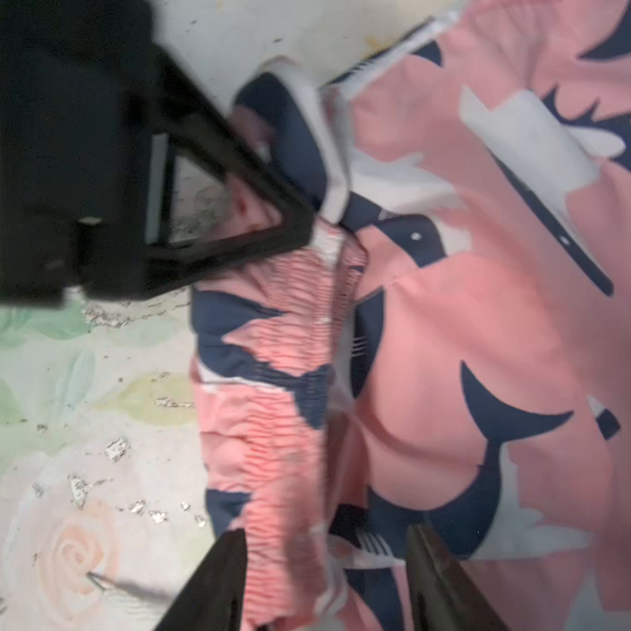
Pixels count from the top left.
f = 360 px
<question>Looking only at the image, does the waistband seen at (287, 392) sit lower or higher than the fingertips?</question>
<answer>The waistband seen at (287, 392) is higher in the image.</answer>
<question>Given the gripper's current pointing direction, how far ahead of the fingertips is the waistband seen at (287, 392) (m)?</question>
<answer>About 0.040 m.</answer>
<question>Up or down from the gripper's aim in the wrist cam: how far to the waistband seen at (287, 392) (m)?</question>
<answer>Looks like 0.014 m up.</answer>
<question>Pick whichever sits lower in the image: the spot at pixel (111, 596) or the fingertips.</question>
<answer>The spot at pixel (111, 596) is lower in the image.</answer>
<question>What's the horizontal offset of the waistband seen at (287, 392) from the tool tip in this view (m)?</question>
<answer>About 0.009 m left.</answer>
